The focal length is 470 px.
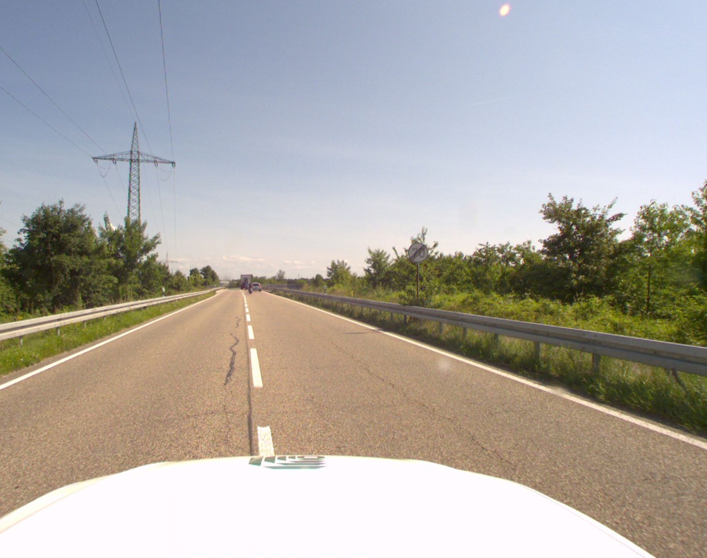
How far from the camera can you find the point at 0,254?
2852 cm

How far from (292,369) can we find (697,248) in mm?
14386

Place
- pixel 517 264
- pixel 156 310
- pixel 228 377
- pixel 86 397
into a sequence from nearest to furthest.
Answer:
pixel 86 397, pixel 228 377, pixel 156 310, pixel 517 264

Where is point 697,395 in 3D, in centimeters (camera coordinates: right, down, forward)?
(363, 124, 569)

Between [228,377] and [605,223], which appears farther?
[605,223]

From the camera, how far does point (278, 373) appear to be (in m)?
7.81

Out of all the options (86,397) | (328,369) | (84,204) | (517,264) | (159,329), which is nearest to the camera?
(86,397)

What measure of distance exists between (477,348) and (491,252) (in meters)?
18.4

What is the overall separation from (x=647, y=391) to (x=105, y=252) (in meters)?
31.3

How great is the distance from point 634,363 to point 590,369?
25.7 inches

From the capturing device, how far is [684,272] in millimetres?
14516

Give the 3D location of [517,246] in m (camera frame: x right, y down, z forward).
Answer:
(8.36, -1.69, 26.28)

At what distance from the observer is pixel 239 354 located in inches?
380

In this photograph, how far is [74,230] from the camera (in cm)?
2692

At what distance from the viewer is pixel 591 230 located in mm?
19437

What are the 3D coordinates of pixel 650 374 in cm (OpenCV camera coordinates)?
(381, 125, 684)

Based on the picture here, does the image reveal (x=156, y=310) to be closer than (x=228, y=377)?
No

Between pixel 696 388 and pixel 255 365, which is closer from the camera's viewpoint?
pixel 696 388

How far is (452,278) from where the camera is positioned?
28.9 metres

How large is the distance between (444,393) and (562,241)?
1578 cm

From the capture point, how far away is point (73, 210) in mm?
27661

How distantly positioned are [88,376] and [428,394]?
5374 mm

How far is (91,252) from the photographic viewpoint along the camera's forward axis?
2918cm
